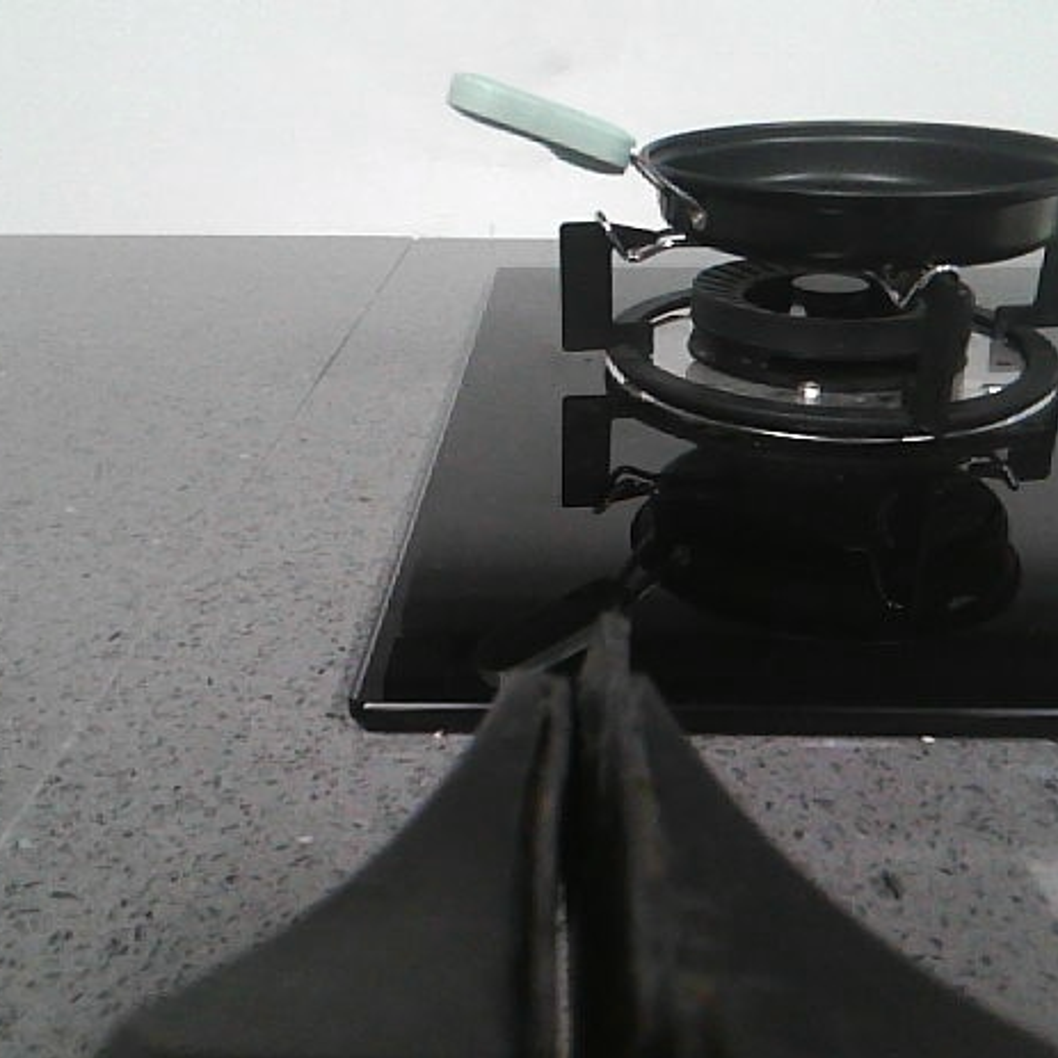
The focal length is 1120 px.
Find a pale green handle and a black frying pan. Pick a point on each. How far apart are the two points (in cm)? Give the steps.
Pale green handle: pixel (574, 135), depth ≈ 36.9 cm
Black frying pan: pixel (944, 211), depth ≈ 35.3 cm
Gap in the image plane ≈ 12.0 cm
Depth gap = 36.9 - 35.3 = 1.6 cm
Straight-line distance = √(gap in the image plane² + depth gap²) = √(12.0² + 1.6²) = 12.1 cm
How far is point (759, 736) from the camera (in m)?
0.249
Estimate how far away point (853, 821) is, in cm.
22.4
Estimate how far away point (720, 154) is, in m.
0.486
